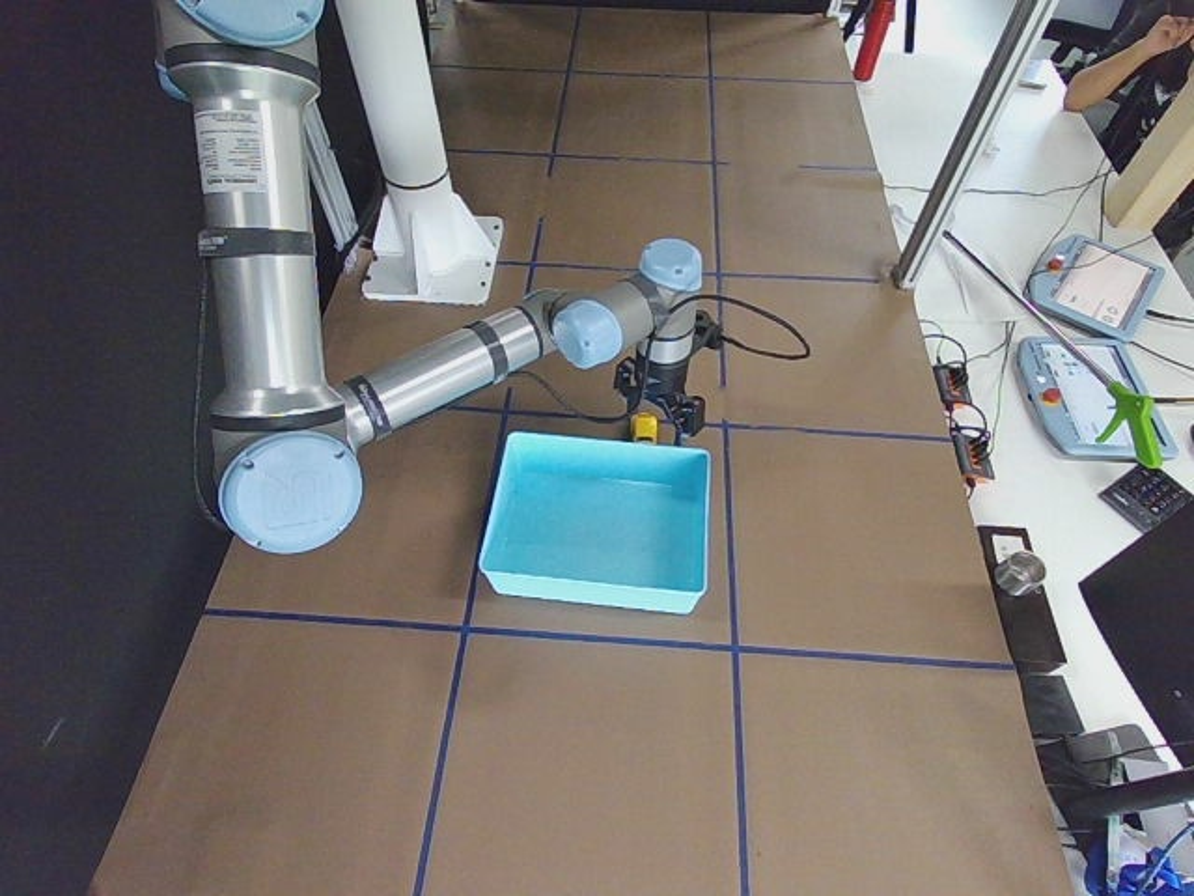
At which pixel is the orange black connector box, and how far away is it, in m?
(952, 379), 1.383 m
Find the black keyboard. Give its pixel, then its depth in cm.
(1146, 495), 126.2 cm
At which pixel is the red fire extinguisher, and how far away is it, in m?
(877, 27), 2.005 m
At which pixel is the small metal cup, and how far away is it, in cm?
(1021, 572), 108.9 cm
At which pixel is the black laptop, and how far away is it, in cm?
(1142, 598), 89.6 cm
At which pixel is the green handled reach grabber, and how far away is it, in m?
(1138, 407), 1.233 m
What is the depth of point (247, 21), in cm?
51.6
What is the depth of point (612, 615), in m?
1.034
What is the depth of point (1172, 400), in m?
1.397
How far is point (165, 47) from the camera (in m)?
0.543
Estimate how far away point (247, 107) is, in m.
0.553
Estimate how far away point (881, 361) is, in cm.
132.4
